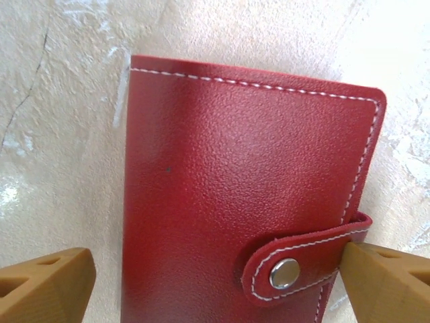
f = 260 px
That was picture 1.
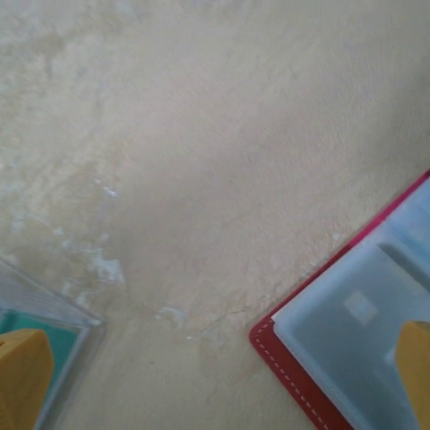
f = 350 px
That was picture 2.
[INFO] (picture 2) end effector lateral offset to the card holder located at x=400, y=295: 68 millimeters right
